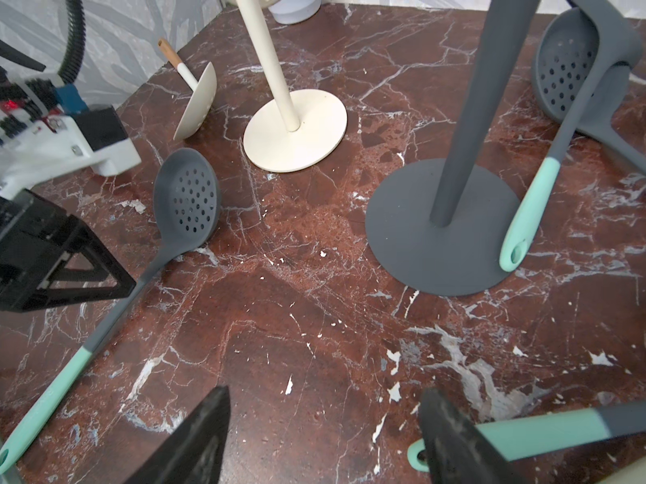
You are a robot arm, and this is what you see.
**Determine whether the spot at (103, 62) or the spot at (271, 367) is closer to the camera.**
The spot at (271, 367).

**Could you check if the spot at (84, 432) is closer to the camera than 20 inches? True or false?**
True.

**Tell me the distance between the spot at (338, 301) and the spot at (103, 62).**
24.6 inches.

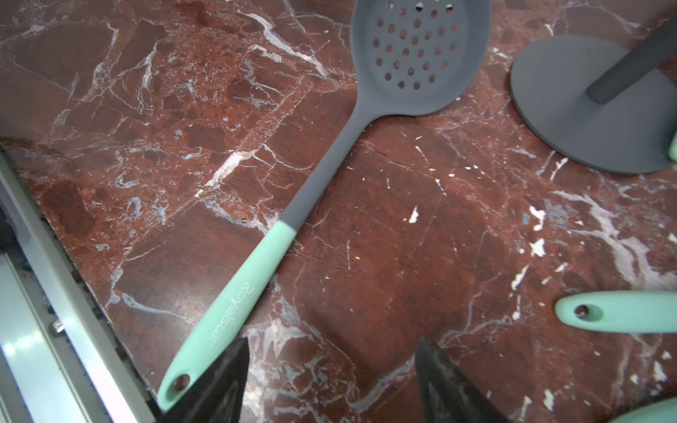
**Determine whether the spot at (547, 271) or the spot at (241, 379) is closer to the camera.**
The spot at (241, 379).

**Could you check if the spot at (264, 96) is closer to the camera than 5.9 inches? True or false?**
False.

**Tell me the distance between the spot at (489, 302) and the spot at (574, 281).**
2.3 inches.

